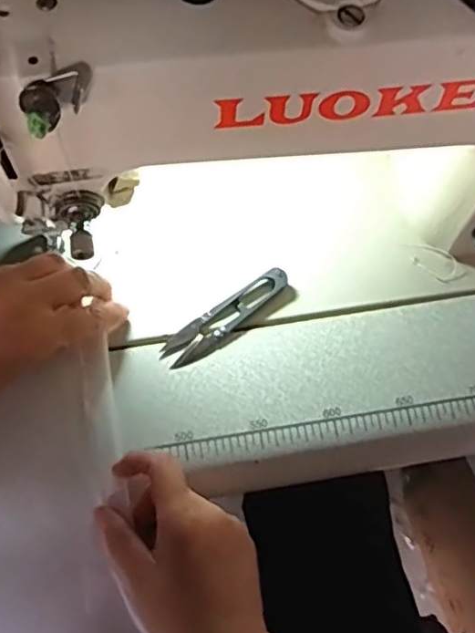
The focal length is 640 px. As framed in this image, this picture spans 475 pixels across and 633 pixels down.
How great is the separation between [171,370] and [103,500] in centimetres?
9.7

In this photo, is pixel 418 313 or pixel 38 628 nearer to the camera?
pixel 38 628

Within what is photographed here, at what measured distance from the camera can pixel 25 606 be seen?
0.391 m

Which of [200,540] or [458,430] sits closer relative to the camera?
[200,540]

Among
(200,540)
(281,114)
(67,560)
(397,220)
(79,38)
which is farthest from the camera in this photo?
(397,220)

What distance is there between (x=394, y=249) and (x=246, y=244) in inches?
4.35

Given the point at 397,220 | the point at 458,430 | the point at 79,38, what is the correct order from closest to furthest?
the point at 79,38 → the point at 458,430 → the point at 397,220

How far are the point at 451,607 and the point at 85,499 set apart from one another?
0.881 m

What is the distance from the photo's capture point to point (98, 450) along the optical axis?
423 millimetres

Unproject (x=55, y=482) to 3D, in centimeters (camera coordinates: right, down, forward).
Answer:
(-11.9, 10.8, 41.4)

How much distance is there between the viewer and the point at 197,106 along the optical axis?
293 millimetres

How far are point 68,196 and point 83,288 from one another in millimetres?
83

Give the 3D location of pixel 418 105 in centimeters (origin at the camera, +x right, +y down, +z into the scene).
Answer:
(8.5, -10.0, 30.9)

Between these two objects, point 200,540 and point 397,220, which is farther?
point 397,220

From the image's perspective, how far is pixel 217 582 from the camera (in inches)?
14.11

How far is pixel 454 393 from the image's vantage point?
1.476 feet

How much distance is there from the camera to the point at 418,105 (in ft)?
1.013

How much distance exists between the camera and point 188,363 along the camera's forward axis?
451mm

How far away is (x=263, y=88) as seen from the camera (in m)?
0.289

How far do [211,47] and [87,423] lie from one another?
0.255 metres

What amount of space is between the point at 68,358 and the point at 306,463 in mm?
177

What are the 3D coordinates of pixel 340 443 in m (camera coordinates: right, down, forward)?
(0.070, 0.086, 0.439)

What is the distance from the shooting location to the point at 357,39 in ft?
0.910
